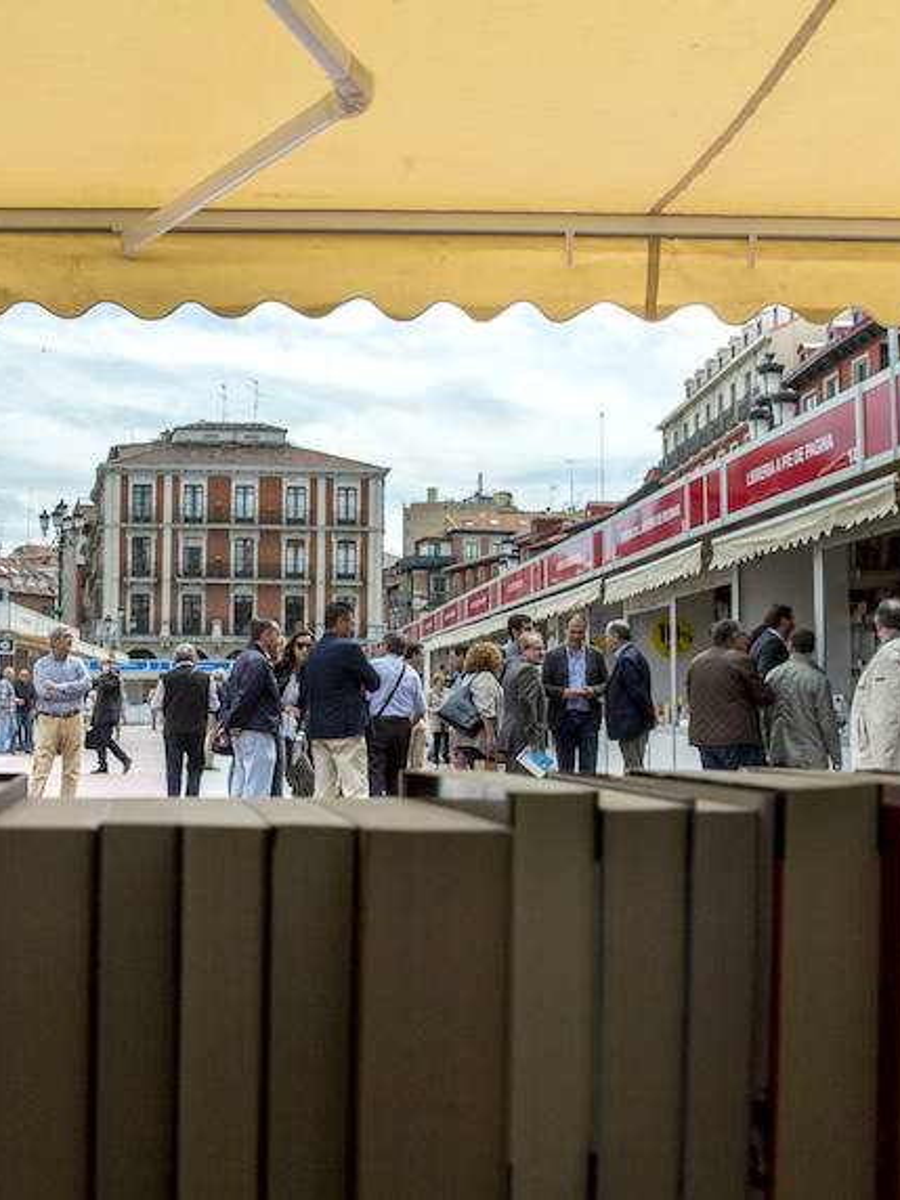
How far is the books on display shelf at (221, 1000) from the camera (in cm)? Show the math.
Edges: (224, 801), (216, 1199)
Real span ≈ 25.8 cm
Apparent span = √((224 − 216)² + (1199 − 801)²) = 398 px
Focal length ≈ 1170 px
Depth = focal length × real span ÷ apparent span = 1170 × 25.8 ÷ 398 = 75.8 cm
